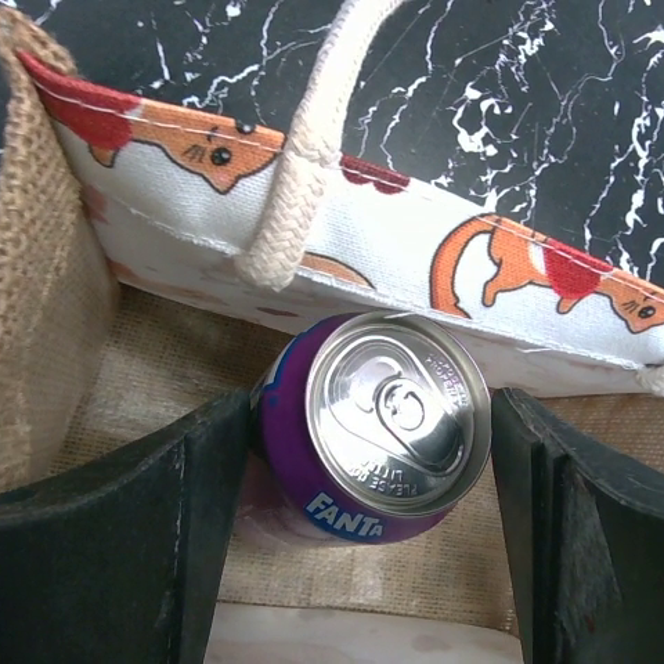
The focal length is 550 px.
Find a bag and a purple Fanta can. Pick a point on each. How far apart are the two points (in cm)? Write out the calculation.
Bag: at (38, 393), depth ≈ 12.5 cm
Purple Fanta can: at (372, 415), depth ≈ 12.4 cm
Gap across the image ≈ 7.8 cm
Depth gap = 12.5 - 12.4 = 0.1 cm
Distance = sqrt(gap across the image^2 + depth gap^2) = sqrt(7.8^2 + 0.1^2) = 7.8 cm
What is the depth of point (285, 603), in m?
0.223
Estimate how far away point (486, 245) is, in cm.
13.1
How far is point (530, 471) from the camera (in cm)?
10.6
